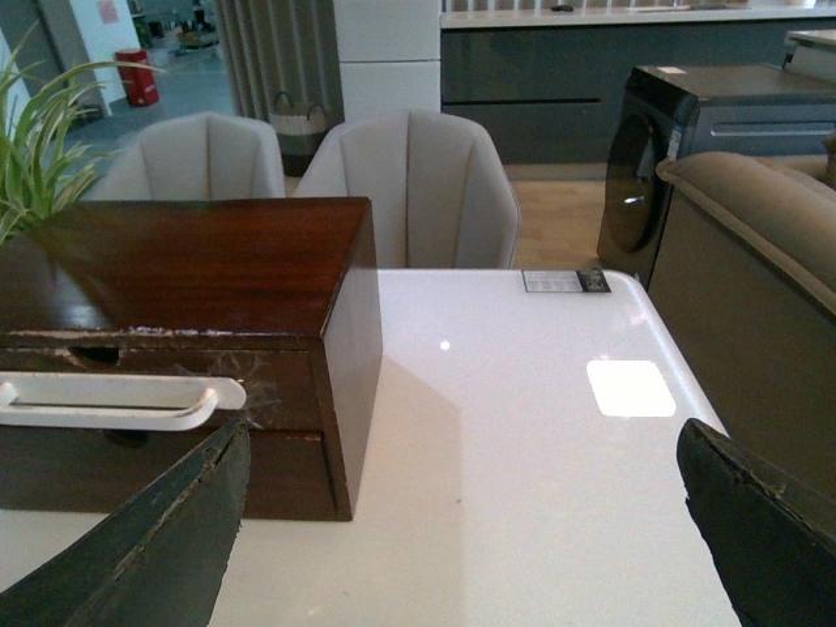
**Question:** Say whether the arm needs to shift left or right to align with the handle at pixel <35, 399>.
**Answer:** Easy: left.

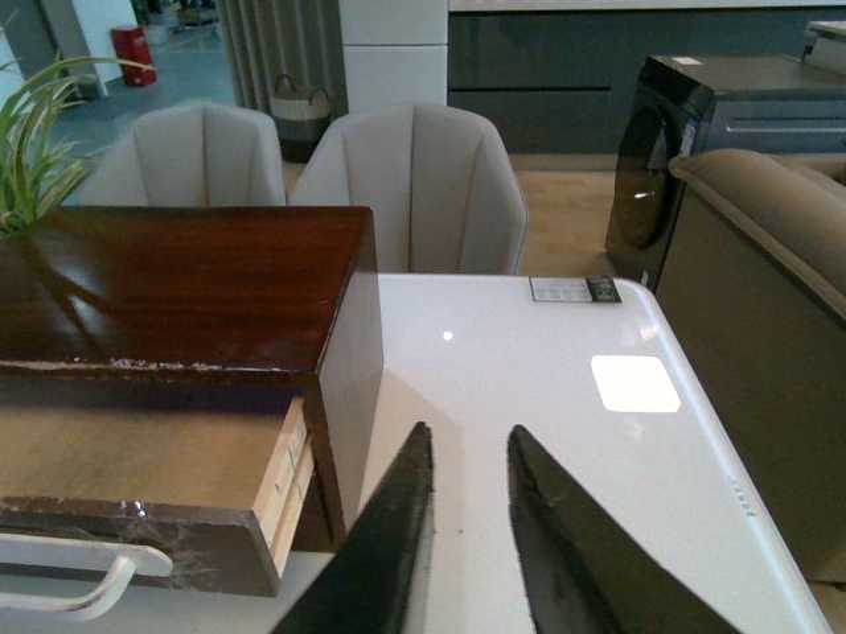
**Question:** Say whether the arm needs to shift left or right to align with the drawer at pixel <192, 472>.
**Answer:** Easy: left.

